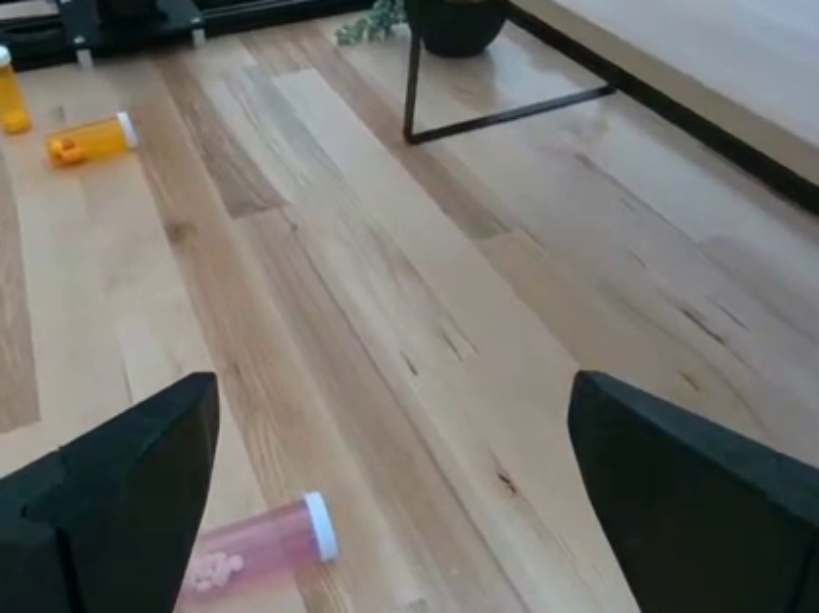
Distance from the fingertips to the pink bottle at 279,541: 172mm.
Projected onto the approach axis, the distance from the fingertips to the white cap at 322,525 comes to 103mm.
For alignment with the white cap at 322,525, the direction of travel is left.
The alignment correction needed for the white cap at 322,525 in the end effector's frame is 17mm left and 117mm down.
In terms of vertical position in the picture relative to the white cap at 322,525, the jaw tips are further up.
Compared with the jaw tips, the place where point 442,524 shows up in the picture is lower.
